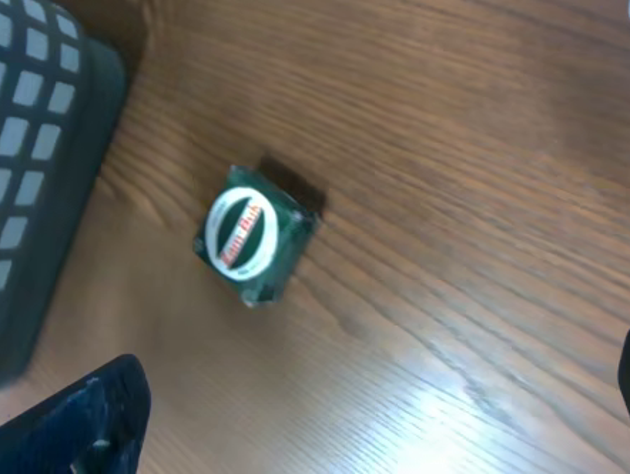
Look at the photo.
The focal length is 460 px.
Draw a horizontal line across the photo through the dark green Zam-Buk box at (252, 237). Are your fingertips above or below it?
below
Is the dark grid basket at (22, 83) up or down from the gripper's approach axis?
up
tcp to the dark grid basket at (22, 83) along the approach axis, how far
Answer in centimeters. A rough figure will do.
22 cm
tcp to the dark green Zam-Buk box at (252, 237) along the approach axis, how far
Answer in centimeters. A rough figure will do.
17 cm
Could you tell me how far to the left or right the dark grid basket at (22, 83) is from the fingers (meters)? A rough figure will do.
0.22 m left
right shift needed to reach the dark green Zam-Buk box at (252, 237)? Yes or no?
no
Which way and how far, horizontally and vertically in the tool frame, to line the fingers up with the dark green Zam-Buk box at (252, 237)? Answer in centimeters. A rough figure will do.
7 cm left, 6 cm down
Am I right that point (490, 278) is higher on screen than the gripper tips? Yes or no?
yes
